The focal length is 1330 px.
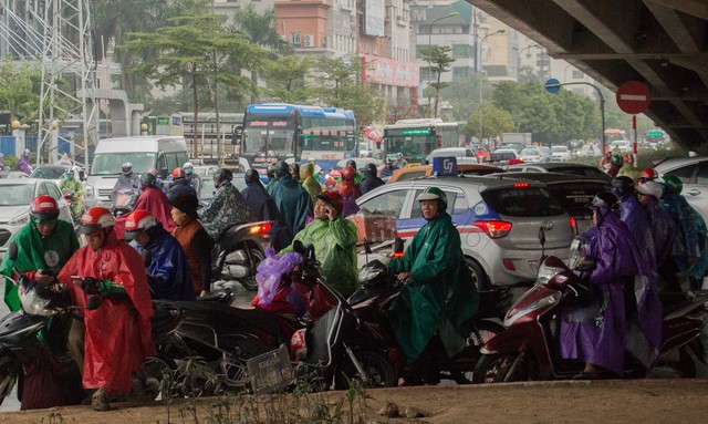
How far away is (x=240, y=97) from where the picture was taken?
75062 millimetres

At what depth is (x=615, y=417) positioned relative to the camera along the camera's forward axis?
7855mm

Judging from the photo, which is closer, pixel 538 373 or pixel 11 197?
pixel 538 373

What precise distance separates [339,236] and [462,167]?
1225cm

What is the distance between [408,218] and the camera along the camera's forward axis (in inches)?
627

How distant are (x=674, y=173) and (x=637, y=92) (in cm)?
434

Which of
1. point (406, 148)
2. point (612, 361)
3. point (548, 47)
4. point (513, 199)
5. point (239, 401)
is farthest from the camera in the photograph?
point (406, 148)

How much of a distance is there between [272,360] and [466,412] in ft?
4.21

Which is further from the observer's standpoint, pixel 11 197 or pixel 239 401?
pixel 11 197

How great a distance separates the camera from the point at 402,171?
26.5 metres

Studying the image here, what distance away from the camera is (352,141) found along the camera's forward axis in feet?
190

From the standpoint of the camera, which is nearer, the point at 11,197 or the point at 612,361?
the point at 612,361

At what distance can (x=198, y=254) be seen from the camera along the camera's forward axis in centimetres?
1178

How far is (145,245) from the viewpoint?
9.30m

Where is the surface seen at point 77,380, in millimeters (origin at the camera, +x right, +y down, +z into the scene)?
(-1861, 1134, 8945)

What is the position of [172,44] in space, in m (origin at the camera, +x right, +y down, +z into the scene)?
(-9.91, -9.10, 72.25)

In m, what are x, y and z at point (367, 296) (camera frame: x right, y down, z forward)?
(0.10, 0.60, 9.51)

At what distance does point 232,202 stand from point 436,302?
7959 mm

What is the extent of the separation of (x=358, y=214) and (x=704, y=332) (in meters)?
3.12

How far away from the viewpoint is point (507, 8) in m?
18.9

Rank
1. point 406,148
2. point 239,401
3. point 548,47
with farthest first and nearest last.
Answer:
point 406,148, point 548,47, point 239,401

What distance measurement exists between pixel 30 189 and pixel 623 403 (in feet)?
58.7

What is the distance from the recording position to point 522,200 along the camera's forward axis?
1538 centimetres
